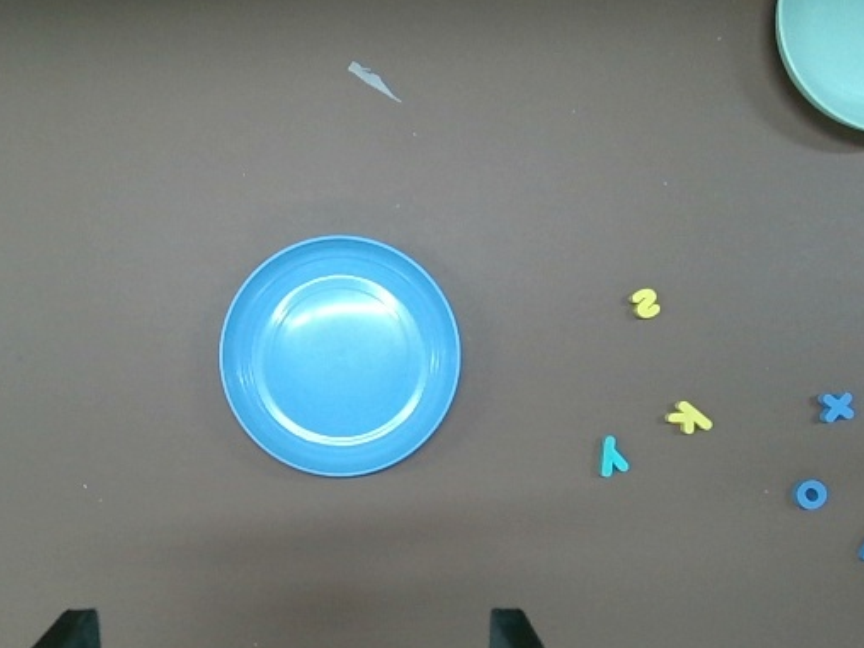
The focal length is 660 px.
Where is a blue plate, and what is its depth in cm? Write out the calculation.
Position in the image: (339, 341)
Opposite edges: (220, 356), (460, 356)
Size in the image = 460 - 220 = 240 px
True size: about 19.7 cm
Depth = focal length * true size / size in the image = 660 * 19.7 / 240 = 54.2 cm
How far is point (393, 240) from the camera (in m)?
0.564
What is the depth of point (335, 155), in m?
0.565
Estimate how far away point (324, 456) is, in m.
0.551
